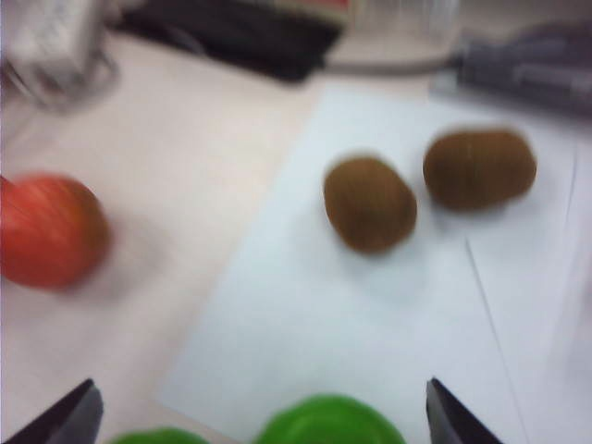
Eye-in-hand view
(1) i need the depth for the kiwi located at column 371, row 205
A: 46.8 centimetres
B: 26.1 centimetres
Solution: B
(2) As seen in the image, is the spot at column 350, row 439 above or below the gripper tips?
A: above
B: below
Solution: B
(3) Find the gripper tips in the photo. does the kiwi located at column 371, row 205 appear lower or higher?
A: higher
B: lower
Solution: A
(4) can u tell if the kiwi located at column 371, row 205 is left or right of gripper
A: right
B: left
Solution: A
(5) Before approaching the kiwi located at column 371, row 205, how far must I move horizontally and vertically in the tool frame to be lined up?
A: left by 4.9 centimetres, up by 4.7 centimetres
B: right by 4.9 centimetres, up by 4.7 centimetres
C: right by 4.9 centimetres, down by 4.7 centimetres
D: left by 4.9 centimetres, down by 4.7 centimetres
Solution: C
